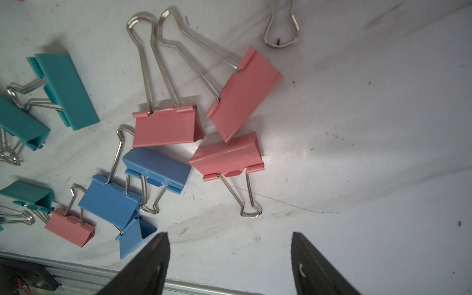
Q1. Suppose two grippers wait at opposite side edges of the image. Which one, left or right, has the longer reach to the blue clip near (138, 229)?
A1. right

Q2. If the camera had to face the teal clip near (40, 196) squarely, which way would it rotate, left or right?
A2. left

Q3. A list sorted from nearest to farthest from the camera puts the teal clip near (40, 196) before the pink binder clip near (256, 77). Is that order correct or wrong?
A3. wrong

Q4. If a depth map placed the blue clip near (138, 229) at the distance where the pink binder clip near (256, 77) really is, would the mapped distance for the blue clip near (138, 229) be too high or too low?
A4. too low

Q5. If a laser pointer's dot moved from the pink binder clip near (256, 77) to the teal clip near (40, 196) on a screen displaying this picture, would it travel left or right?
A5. left

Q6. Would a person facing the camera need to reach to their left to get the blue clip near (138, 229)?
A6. no

